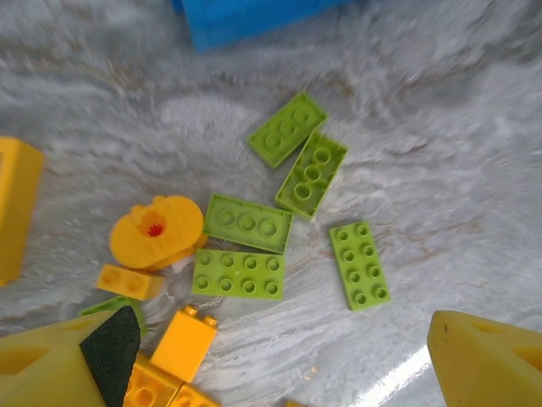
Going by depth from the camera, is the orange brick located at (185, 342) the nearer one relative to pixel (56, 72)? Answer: Yes
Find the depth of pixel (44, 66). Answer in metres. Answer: 0.274 metres
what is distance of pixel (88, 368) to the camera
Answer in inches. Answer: 2.8 inches
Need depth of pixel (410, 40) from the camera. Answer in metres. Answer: 0.310 metres
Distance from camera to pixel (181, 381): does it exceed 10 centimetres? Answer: Yes
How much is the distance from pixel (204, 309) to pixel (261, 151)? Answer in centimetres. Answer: 12.8 centimetres
